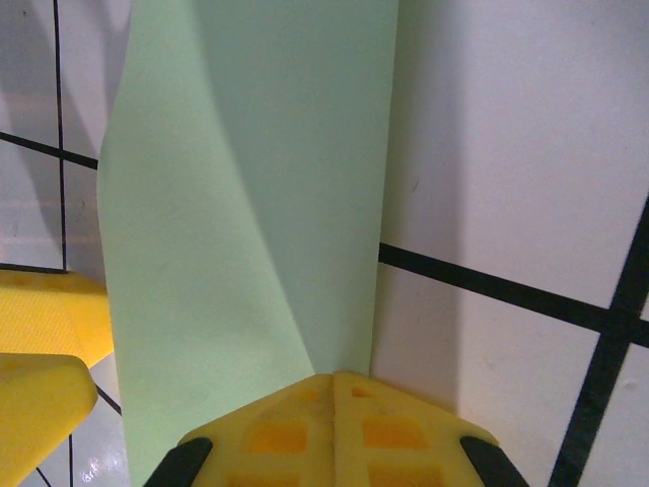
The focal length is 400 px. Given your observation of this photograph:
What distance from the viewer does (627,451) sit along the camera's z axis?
6.2 centimetres

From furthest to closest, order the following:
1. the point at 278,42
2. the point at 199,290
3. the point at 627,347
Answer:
1. the point at 199,290
2. the point at 278,42
3. the point at 627,347

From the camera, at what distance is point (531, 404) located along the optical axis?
0.228ft

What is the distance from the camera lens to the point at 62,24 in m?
0.155

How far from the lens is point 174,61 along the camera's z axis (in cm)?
11.4

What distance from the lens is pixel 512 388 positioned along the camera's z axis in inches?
2.80

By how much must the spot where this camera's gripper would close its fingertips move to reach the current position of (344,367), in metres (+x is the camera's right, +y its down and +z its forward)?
(0.003, -0.007, 0.000)

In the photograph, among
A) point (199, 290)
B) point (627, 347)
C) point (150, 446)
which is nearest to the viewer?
point (627, 347)

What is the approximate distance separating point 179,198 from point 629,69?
10.9 centimetres

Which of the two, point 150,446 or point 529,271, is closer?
point 529,271

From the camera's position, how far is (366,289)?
0.087 m

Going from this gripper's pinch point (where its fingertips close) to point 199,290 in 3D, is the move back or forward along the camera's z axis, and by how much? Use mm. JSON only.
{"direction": "forward", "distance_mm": 28}

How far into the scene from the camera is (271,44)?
0.092 meters

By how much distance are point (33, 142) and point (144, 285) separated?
0.357 feet

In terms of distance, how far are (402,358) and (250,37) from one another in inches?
3.23

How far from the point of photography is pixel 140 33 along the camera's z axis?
0.122 metres

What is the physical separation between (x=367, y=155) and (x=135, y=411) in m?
0.132

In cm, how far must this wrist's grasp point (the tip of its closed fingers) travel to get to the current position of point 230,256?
4.6

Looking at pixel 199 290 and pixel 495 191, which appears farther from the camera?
pixel 199 290

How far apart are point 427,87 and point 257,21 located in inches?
1.85

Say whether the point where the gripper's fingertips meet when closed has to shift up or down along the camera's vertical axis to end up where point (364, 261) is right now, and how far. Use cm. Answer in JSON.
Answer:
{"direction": "up", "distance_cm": 3.2}

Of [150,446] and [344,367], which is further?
[150,446]

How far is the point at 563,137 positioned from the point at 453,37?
2.6 cm

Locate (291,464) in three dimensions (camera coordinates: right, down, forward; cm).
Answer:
(-0.5, 3.1, 5.8)

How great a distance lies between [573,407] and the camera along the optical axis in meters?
0.066

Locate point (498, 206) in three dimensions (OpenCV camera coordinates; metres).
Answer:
(0.030, -0.007, 0.069)

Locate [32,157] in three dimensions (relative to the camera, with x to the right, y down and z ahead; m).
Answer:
(-0.140, -0.043, 0.190)
